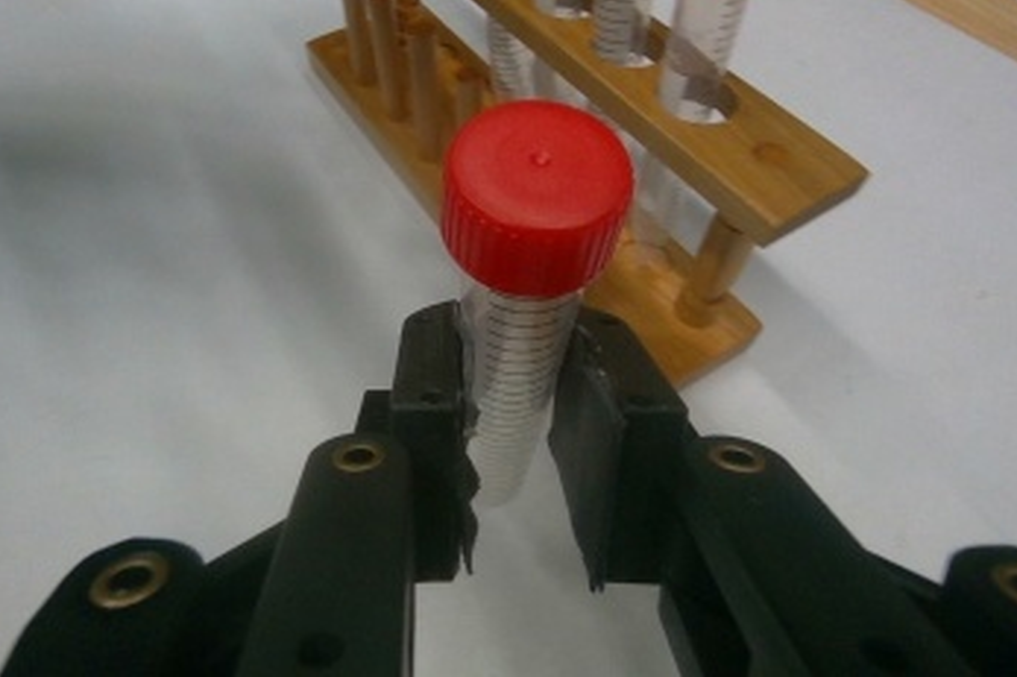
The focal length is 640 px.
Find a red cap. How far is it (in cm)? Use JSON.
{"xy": [537, 162], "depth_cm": 5.8}
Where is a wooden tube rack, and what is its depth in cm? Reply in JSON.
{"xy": [769, 171], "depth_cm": 16.2}
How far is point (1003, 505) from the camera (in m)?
0.20
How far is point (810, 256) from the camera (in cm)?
25.5
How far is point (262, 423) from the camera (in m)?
0.22
